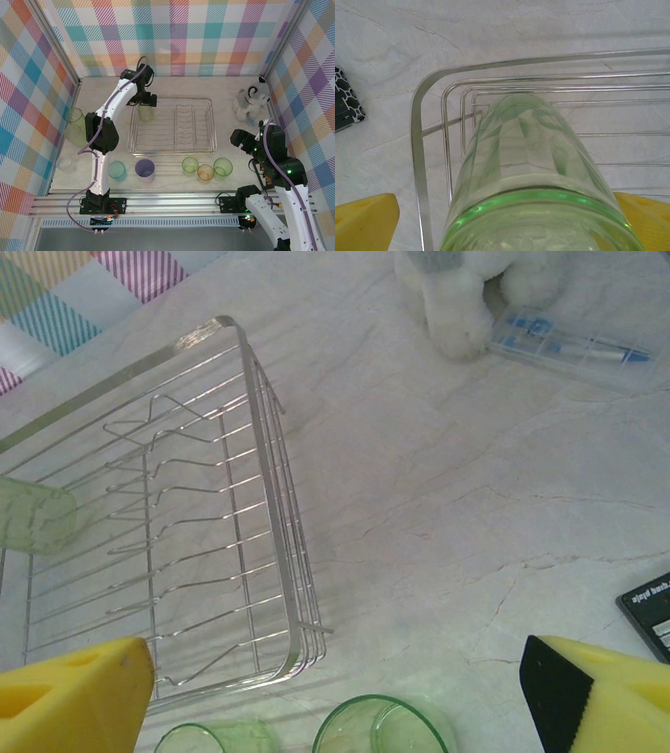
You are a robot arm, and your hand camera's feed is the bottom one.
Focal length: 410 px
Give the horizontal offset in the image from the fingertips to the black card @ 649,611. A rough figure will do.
20 centimeters right
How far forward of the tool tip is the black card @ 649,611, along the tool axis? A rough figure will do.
13 centimeters
